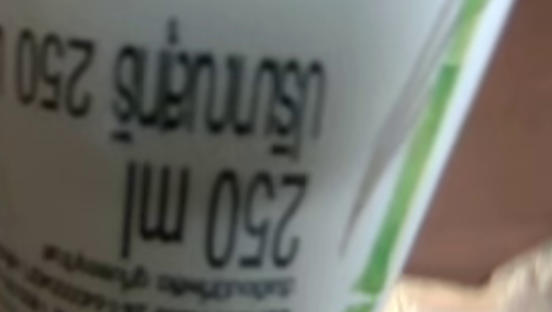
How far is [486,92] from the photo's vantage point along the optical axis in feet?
1.881

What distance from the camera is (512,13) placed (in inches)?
23.47

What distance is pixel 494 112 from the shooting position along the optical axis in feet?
1.872

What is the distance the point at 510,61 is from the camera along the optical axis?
58.6 cm

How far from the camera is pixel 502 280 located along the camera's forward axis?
53.4 centimetres

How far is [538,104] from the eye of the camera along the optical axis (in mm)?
584

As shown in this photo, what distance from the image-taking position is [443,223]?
536mm

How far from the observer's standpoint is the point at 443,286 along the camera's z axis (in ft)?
1.673
